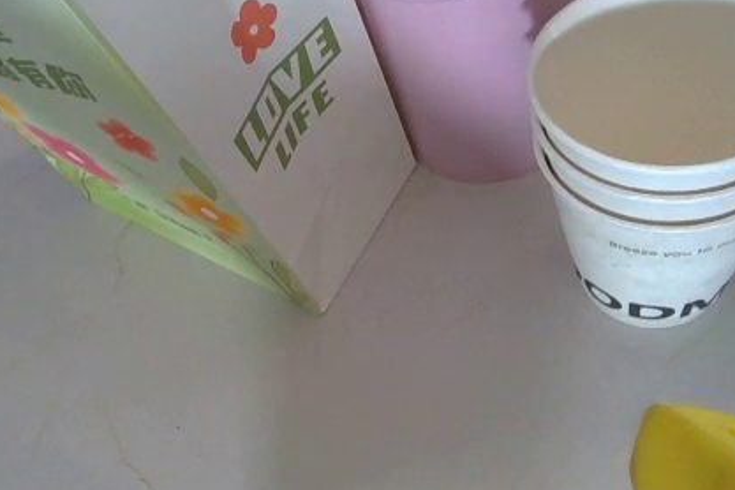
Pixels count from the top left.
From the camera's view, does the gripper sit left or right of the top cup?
Left.

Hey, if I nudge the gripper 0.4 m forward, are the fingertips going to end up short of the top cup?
No.

